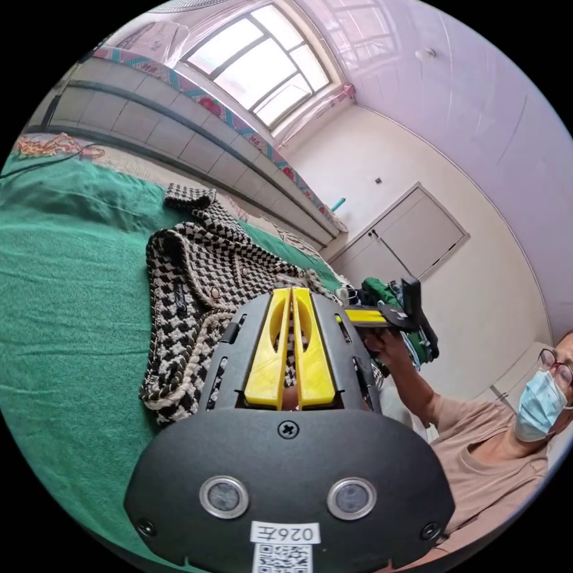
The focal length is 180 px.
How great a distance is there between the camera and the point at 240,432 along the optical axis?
0.04m

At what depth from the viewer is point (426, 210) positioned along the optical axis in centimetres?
228.4

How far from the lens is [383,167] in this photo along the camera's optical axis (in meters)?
2.59

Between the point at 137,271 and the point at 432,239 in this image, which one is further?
the point at 432,239

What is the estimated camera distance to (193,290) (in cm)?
30.6

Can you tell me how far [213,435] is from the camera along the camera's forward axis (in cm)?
4.2

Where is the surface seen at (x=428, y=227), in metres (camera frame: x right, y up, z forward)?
(2.325, 0.987, 2.287)

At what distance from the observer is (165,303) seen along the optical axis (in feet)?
0.82

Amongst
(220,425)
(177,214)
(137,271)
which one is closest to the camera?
(220,425)

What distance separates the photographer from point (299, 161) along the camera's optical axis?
3.35 m

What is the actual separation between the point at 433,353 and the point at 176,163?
6.251ft

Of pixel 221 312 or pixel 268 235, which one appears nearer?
pixel 221 312

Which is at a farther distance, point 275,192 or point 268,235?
point 275,192

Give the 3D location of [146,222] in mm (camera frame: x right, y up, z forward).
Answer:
(-335, 155, 338)

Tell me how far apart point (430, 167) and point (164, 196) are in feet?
12.77

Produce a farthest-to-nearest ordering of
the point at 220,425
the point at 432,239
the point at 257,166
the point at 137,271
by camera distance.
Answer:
1. the point at 432,239
2. the point at 257,166
3. the point at 137,271
4. the point at 220,425

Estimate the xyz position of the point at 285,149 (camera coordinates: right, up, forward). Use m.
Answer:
(-0.056, 2.941, 3.223)

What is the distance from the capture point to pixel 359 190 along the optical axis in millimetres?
2834

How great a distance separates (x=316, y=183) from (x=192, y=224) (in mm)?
3514

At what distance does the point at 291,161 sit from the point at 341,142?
117.0 cm

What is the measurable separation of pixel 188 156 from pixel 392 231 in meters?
2.95

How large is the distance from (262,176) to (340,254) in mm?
2066

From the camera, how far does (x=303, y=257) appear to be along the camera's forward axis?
1039 mm
